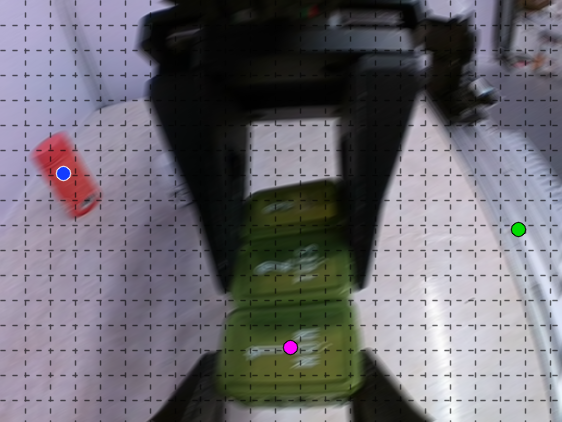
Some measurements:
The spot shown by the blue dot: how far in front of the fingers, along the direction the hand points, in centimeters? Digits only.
24.6
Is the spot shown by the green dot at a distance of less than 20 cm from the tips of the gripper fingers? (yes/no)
No.
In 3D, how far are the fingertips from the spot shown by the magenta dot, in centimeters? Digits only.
2.1
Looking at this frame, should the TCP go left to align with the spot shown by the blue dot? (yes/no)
Yes.
